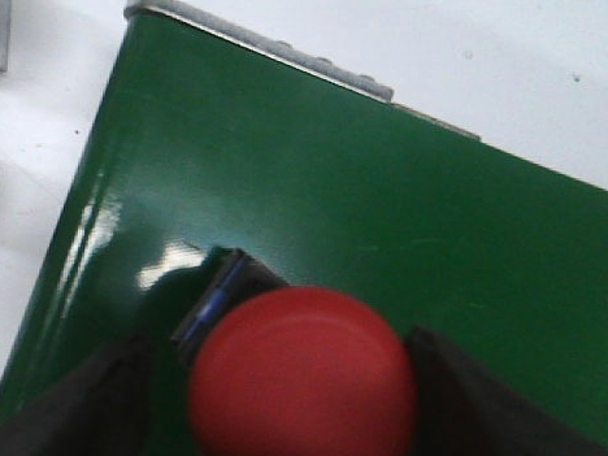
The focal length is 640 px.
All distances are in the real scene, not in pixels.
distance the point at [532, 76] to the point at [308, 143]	15 cm.
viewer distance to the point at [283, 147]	19 cm.
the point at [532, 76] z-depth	29 cm.
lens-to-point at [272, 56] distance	18 cm.
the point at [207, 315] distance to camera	15 cm.
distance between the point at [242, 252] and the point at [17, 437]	8 cm.
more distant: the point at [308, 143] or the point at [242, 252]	The point at [308, 143].
